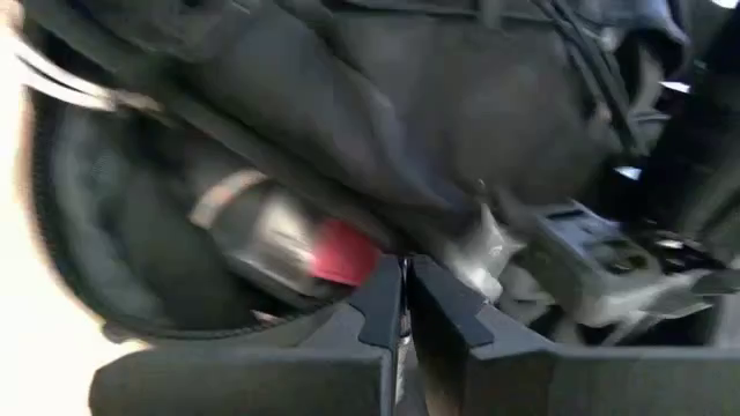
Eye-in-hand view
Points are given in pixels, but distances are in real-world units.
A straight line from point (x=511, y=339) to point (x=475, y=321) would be 0.3 inches long.
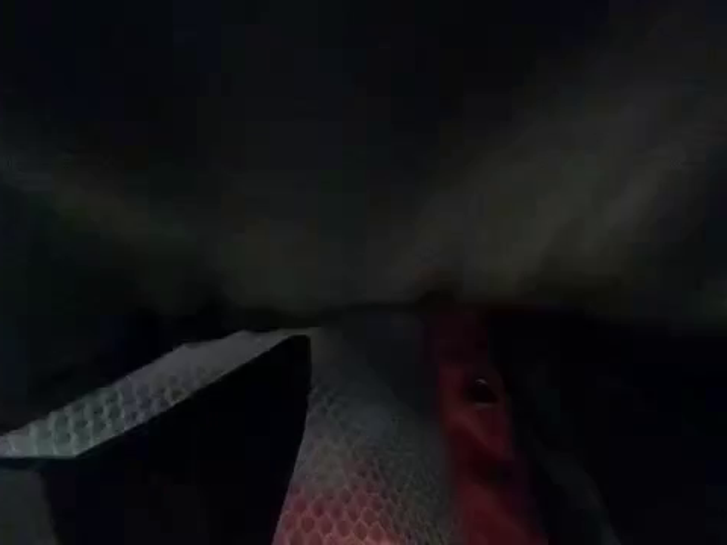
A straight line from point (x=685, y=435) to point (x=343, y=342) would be 2.9 inches long.
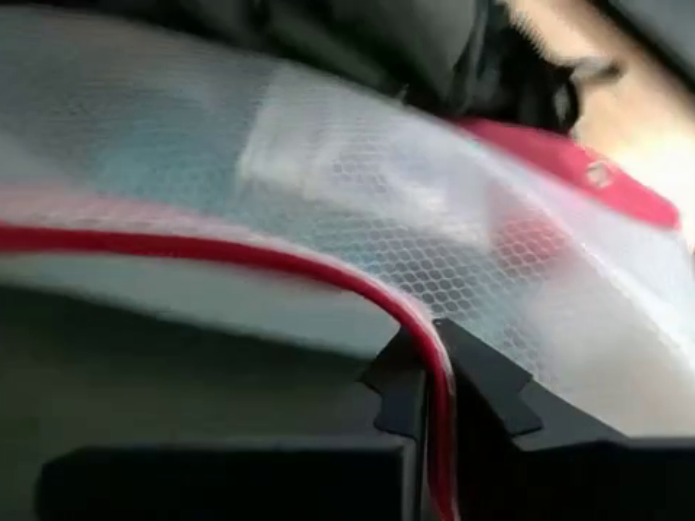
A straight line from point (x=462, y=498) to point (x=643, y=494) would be 2.0 inches long.
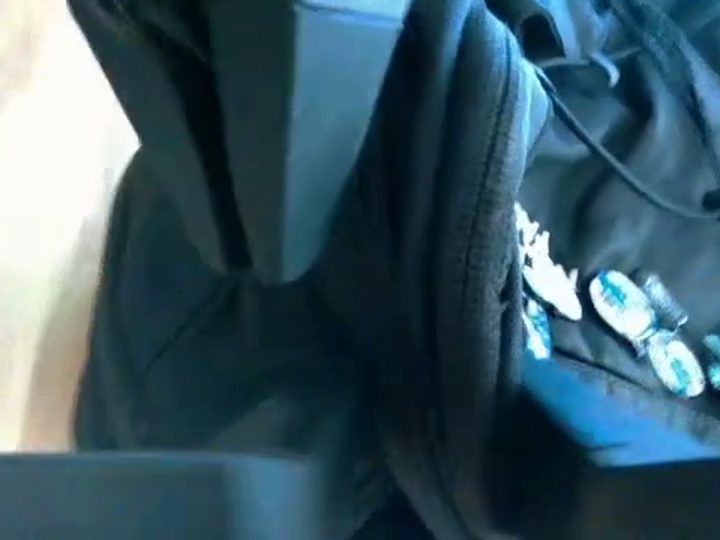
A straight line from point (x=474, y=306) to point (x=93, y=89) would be 7.8 inches long.
